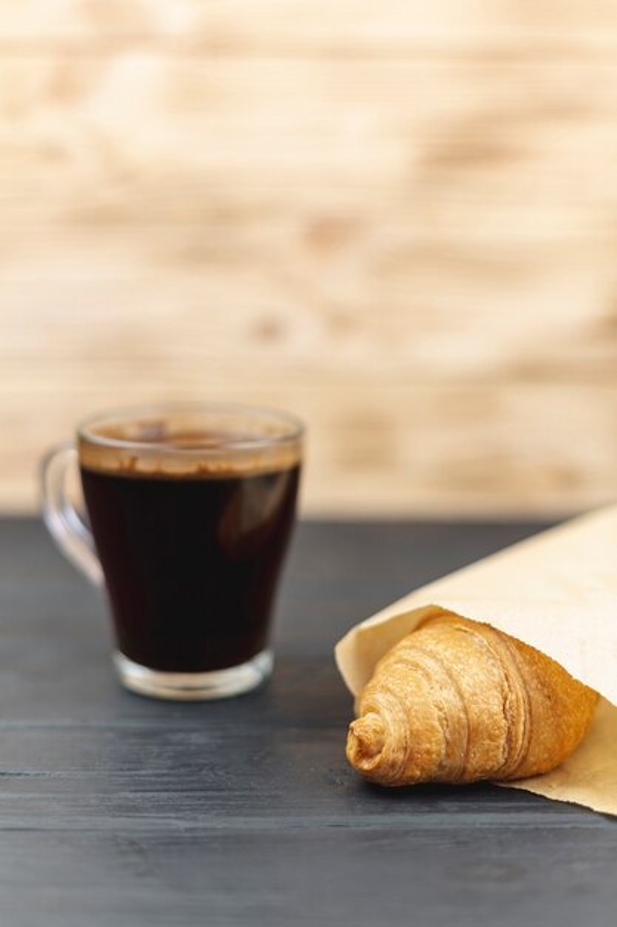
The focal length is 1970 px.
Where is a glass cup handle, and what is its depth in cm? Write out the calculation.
Pixel: (67, 514)
Edges: (49, 452), (95, 584)
Size in the image = √((95 − 49)² + (584 − 452)²) = 140 px
Actual size ≈ 5.3 cm
Depth = focal length × actual size / size in the image = 1970 × 5.3 / 140 = 74.6 cm
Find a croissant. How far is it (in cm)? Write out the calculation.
Pixel: (465, 710)
Edges: (352, 721), (595, 698)
Size in the image = √((595 − 352)² + (721 − 698)²) = 244 px
Actual size ≈ 7.6 cm
Depth = focal length × actual size / size in the image = 1970 × 7.6 / 244 = 61.4 cm
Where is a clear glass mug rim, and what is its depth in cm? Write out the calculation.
Pixel: (194, 407)
Edges: (79, 428), (304, 428)
Size in the image = 304 − 79 = 225 px
Actual size ≈ 8.2 cm
Depth = focal length × actual size / size in the image = 1970 × 8.2 / 225 = 71.8 cm
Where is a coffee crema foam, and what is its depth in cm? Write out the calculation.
Pixel: (188, 456)
Edges: (79, 453), (301, 456)
Size in the image = √((301 − 79)² + (456 − 453)²) = 222 px
Actual size ≈ 7.7 cm
Depth = focal length × actual size / size in the image = 1970 × 7.7 / 222 = 68.3 cm
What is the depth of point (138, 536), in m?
0.688
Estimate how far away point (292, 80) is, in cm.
98.6
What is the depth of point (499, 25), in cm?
98.5
